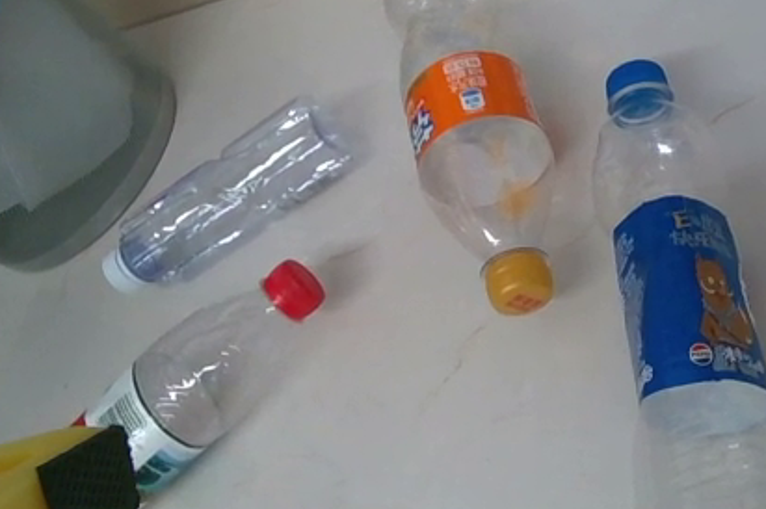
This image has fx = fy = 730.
Looking at the frame, which way is the orange-label bottle @ column 467, row 86 from the blue-capped bottle @ column 724, row 483, up or down? up
If the orange-label bottle @ column 467, row 86 stays put, does the blue-capped bottle @ column 724, row 483 need a nudge closer to the camera or farther from the camera to meet it? farther
Which way along the left-right axis of the frame is the blue-capped bottle @ column 724, row 483 from the hand? right
Horizontal position check: is the blue-capped bottle @ column 724, row 483 right or left of the orange-label bottle @ column 467, row 86 in the image? right
